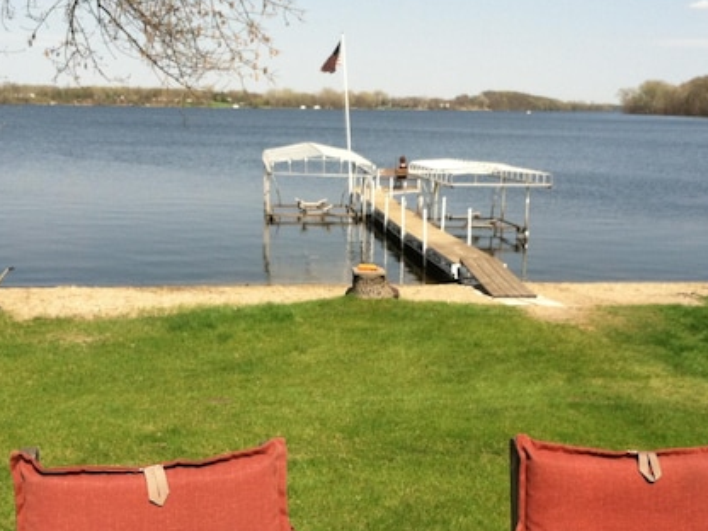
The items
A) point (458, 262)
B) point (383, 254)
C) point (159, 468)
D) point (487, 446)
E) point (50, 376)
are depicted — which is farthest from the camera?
point (383, 254)

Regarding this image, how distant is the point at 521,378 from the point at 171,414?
11.2ft

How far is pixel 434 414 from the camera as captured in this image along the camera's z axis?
8.11 metres

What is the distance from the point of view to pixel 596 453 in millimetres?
2868

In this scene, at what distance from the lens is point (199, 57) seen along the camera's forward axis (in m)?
11.2

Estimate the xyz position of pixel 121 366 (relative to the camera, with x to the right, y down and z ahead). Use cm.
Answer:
(-232, 101, 997)

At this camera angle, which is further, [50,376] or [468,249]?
[468,249]

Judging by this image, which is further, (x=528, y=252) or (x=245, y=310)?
(x=528, y=252)

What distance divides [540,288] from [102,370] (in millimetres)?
10972

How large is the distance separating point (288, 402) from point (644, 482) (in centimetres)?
598

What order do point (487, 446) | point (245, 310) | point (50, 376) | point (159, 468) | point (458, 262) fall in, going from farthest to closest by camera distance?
point (458, 262) → point (245, 310) → point (50, 376) → point (487, 446) → point (159, 468)

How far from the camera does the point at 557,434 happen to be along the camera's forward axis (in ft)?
24.5

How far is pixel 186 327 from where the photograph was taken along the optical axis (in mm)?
11810

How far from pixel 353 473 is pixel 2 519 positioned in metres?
2.21

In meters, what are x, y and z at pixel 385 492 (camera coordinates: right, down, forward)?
(0.20, 1.43, 6.27)

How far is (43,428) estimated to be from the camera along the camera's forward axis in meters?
7.63

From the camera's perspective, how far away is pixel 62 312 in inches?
530

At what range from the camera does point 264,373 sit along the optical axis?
9774 millimetres

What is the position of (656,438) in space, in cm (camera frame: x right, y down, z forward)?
(228, 130, 756)

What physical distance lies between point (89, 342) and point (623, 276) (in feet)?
64.7

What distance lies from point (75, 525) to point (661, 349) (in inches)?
372

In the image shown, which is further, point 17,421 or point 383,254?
point 383,254

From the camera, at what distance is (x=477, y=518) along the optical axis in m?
5.85
